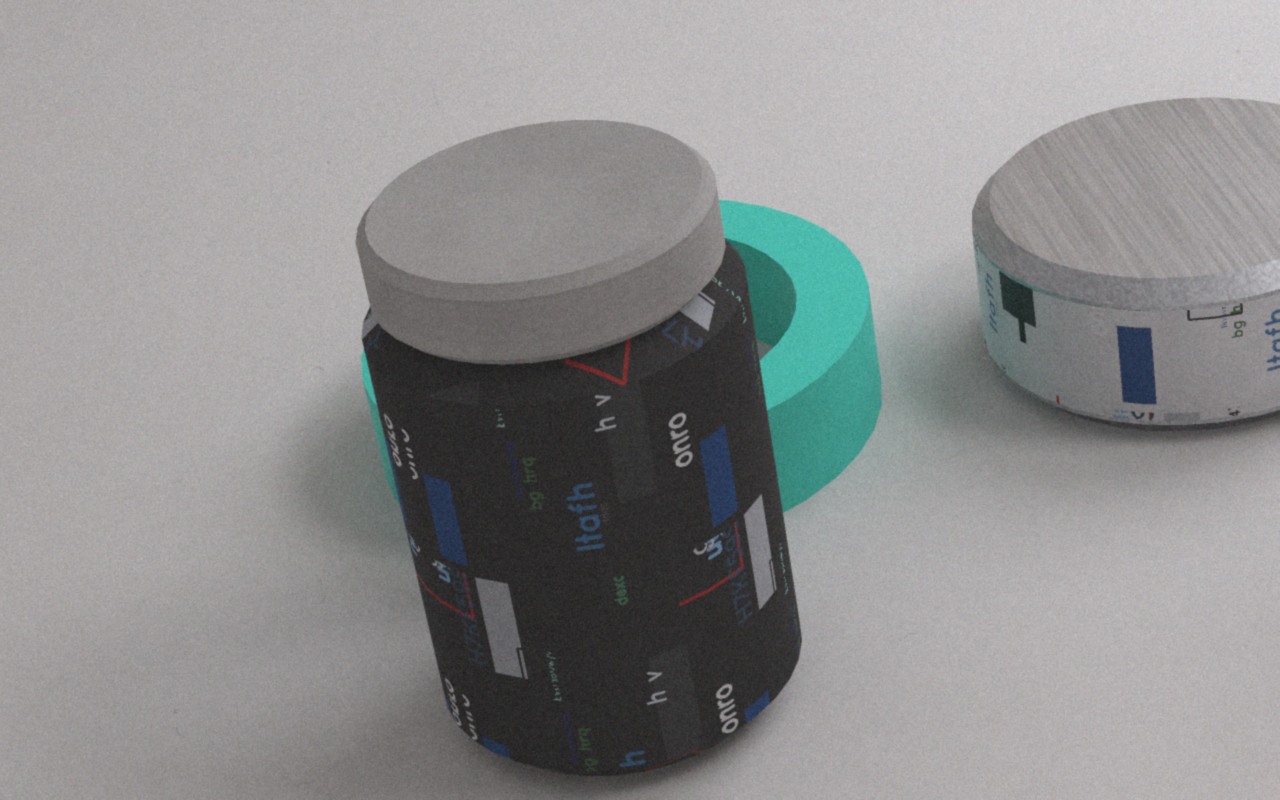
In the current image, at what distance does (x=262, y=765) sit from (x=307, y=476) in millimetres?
98

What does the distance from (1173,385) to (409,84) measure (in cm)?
27.8

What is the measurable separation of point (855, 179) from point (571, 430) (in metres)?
0.24

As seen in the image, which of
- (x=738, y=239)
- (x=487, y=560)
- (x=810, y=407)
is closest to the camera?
(x=487, y=560)

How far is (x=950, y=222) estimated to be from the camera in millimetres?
681

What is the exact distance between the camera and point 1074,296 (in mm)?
582

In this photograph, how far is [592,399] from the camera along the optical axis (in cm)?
48.1

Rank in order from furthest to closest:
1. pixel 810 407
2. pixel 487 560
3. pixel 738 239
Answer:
pixel 738 239 > pixel 810 407 > pixel 487 560

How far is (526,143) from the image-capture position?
51.7 cm

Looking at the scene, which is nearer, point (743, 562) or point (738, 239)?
point (743, 562)

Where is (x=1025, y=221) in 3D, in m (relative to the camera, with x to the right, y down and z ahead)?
(0.078, -0.036, 0.603)

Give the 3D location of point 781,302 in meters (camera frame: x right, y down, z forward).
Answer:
(0.030, -0.021, 0.634)

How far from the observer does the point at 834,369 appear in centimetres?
59.0

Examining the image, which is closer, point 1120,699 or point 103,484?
point 1120,699

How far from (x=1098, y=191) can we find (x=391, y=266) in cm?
18.3

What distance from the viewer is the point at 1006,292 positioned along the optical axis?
59.8cm

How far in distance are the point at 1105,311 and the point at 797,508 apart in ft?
0.23

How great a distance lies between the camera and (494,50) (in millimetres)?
802

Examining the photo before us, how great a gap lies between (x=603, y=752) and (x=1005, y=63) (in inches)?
11.38

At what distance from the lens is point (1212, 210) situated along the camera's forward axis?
595mm

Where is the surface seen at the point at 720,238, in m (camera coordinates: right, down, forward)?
(0.013, -0.027, 0.497)

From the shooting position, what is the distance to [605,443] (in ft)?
1.59

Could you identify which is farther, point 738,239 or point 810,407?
point 738,239
